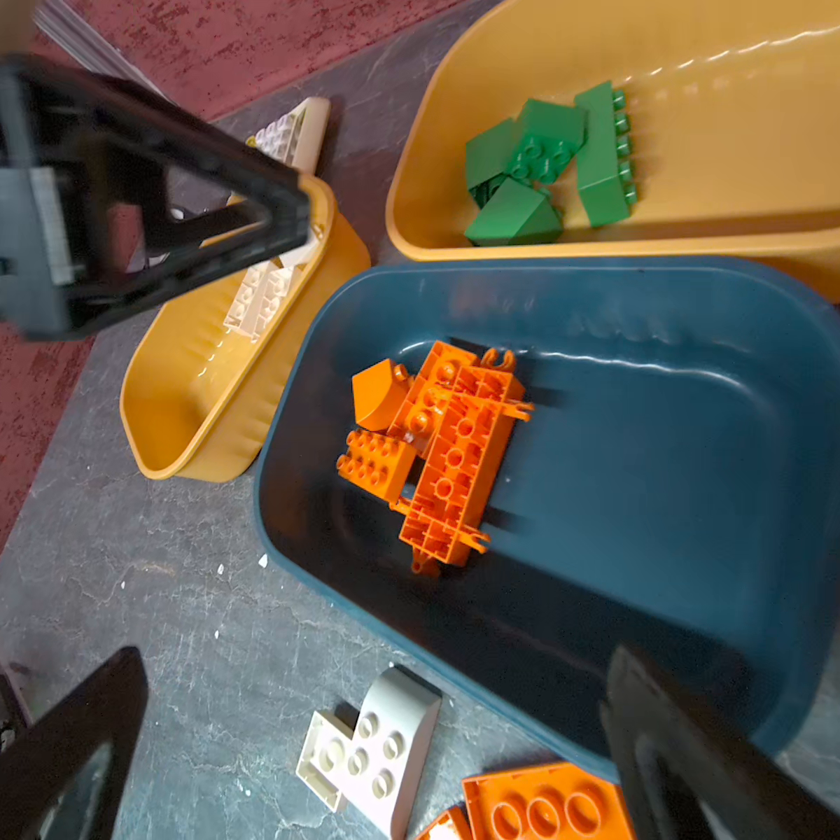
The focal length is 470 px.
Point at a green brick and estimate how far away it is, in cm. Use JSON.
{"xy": [607, 190], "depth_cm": 24.1}
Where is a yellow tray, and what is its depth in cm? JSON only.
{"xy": [827, 124], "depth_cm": 21.3}
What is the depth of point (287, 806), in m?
0.270
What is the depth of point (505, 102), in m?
0.316
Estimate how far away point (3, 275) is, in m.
0.130
